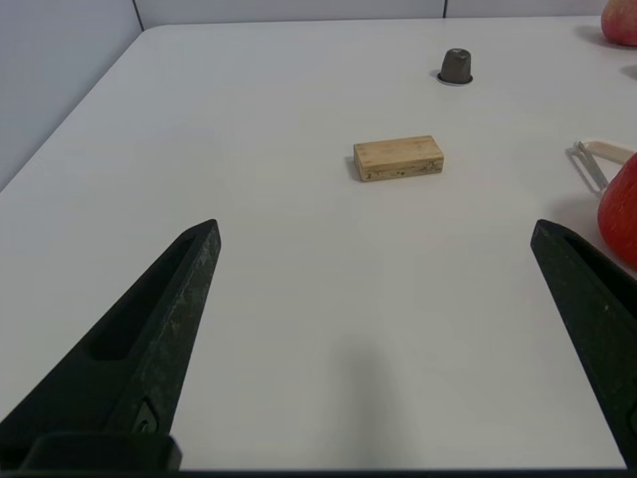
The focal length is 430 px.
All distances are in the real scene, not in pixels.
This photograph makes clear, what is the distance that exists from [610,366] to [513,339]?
12.9 centimetres

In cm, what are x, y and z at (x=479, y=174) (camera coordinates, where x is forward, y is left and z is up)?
(30.4, -11.7, 4.6)

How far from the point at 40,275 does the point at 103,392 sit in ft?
0.739

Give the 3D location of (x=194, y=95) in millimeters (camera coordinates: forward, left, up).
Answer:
(419, 119, 138)

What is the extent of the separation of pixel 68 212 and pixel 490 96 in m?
0.363

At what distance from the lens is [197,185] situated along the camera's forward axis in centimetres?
31.2

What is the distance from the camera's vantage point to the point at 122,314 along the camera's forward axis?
0.281 feet

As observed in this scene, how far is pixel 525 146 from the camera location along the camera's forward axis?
32.9 centimetres

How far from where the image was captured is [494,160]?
12.49 inches

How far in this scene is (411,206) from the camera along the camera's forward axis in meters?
0.283

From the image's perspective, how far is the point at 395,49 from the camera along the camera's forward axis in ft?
1.586

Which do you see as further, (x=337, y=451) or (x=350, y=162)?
(x=350, y=162)

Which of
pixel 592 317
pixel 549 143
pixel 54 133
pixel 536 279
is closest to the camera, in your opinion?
pixel 592 317

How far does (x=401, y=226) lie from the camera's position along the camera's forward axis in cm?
27.0

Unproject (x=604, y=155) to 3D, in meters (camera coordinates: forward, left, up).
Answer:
(0.309, -0.216, 0.063)

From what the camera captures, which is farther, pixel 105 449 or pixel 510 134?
pixel 510 134

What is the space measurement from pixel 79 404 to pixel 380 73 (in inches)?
17.06

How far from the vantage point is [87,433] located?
60 mm

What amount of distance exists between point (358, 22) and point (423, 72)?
0.571ft

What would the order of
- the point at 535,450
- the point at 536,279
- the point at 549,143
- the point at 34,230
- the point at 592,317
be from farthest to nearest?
the point at 549,143, the point at 34,230, the point at 536,279, the point at 535,450, the point at 592,317

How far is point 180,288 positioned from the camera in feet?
0.306

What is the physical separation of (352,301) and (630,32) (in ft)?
1.547

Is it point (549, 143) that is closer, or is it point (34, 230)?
point (34, 230)
